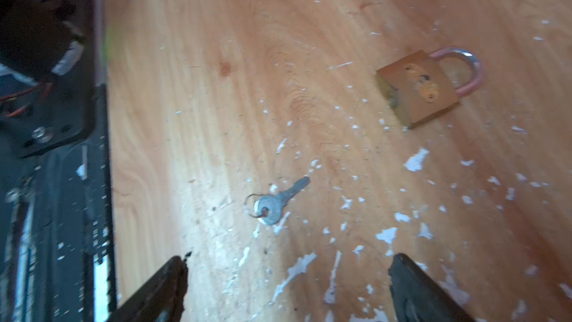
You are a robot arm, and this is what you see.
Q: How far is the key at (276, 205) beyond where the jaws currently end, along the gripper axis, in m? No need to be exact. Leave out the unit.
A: 0.07
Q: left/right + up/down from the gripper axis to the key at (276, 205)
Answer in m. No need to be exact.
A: left: 0.01, down: 0.04
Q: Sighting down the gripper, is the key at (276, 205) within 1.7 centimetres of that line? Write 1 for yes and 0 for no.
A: 0
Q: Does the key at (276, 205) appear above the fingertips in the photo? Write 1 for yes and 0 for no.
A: 1
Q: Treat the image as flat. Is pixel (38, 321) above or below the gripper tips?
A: below
